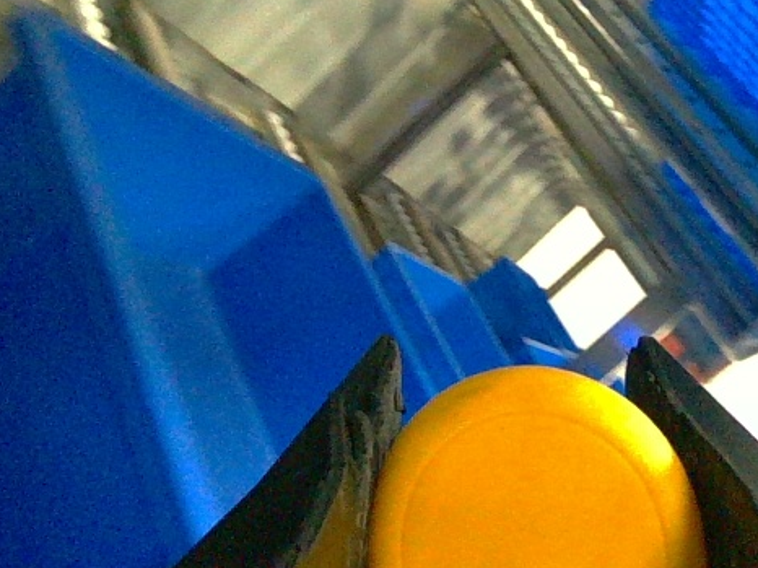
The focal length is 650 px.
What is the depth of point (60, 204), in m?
0.330
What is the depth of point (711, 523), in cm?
7.4
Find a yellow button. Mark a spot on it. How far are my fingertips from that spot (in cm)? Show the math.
Where the fingertips would meet: at (508, 353), depth ≈ 10.2 cm
Yellow button: at (537, 487), depth ≈ 7.3 cm
Ahead = object depth − fingertip depth = 7.3 − 10.2 = -2.9 cm
Right of the fingertips ≈ 0.1 cm
Down from the fingertips ≈ 0.9 cm
Total distance = √(ahead² + right² + down²) = √((-2.9)² + 0.1² + 0.9²) = 3.0 cm
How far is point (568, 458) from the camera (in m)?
0.073
